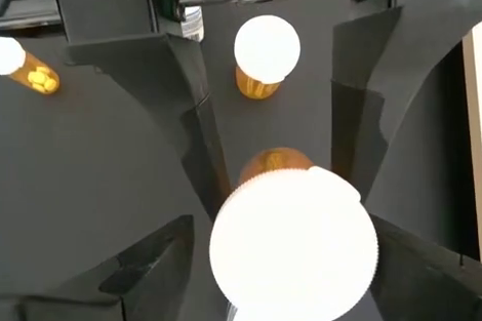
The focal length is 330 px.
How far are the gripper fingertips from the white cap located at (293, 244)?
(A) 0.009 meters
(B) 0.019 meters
B
